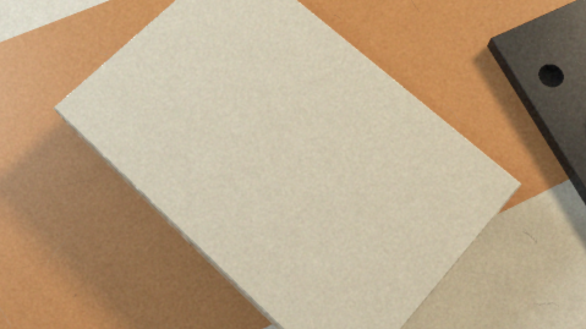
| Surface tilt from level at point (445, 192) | 0 deg |
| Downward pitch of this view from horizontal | 73 deg |
